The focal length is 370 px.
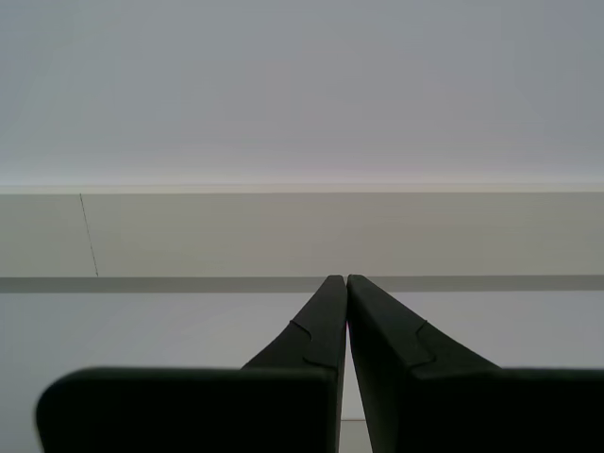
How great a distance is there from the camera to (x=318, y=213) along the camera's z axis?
0.452 meters

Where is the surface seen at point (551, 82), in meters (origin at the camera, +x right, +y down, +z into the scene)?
(0.282, -0.165, 0.415)

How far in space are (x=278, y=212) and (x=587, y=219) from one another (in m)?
0.384

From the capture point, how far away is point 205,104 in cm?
42.4

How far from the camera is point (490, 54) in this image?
40.5 cm

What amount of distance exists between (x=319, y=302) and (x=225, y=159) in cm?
39.0

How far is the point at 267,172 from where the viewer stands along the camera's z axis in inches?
17.76

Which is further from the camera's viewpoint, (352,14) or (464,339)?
(464,339)

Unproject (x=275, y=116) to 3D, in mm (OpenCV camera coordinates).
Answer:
(-33, -129, 429)

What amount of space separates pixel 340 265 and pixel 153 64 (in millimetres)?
323

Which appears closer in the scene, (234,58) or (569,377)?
(569,377)

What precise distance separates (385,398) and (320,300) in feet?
0.080

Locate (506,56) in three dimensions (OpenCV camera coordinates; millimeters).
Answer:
(225, -190, 405)

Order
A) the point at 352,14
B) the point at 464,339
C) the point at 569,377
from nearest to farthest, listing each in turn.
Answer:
1. the point at 569,377
2. the point at 352,14
3. the point at 464,339

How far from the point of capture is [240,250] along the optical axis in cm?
47.0

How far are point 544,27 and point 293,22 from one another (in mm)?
271

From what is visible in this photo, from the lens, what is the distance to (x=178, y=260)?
1.560 feet

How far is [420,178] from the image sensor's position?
0.453m

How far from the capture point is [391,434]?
65 millimetres

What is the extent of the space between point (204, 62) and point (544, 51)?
0.377m

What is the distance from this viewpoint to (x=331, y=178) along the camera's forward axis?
17.85 inches

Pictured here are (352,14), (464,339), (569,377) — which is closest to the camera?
(569,377)
